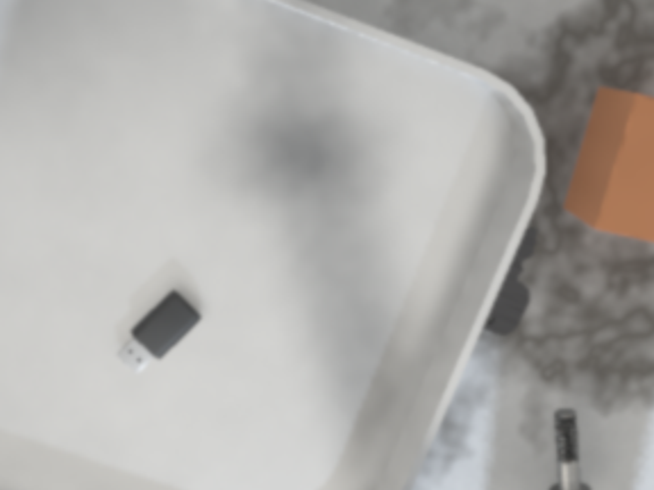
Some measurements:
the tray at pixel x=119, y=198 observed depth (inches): 17
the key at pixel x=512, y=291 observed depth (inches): 18
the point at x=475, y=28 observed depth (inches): 17
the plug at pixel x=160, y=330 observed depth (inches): 17
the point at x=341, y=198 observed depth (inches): 17
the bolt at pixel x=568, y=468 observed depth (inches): 18
